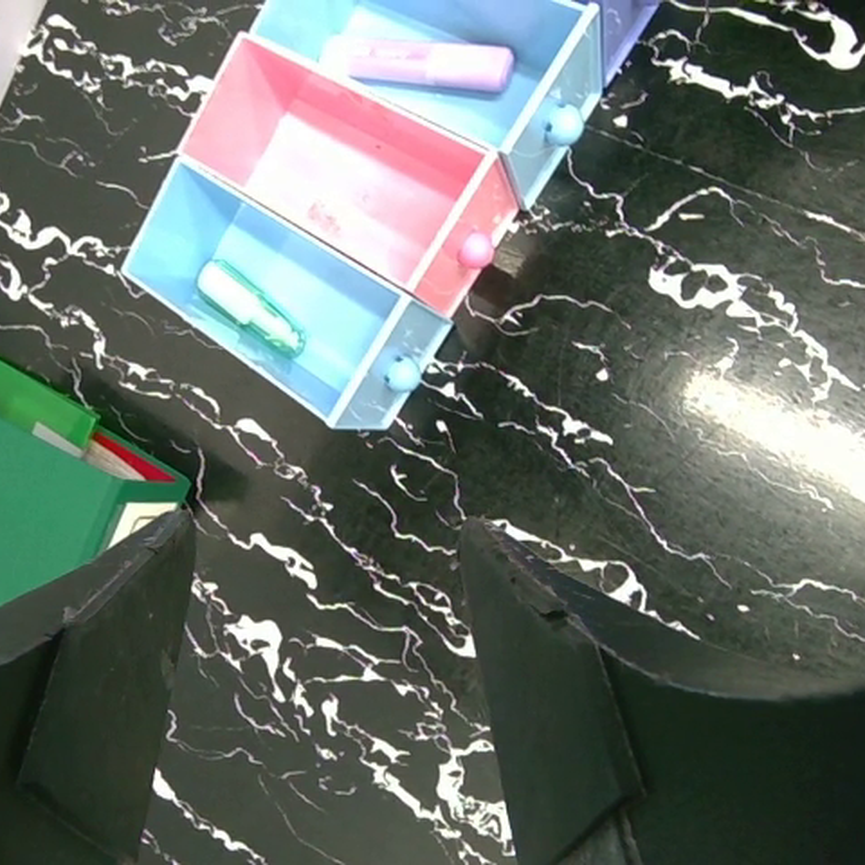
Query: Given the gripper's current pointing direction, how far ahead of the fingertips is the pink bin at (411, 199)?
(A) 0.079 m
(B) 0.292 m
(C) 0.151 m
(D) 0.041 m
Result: B
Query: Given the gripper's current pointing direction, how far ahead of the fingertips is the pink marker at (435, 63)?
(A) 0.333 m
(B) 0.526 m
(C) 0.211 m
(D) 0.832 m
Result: A
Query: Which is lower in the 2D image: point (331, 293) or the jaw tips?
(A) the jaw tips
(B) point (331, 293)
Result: A
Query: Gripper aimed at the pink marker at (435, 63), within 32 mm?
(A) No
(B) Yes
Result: A
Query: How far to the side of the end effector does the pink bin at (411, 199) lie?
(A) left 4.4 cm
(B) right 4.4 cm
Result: B
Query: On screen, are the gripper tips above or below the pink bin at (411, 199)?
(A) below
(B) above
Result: A
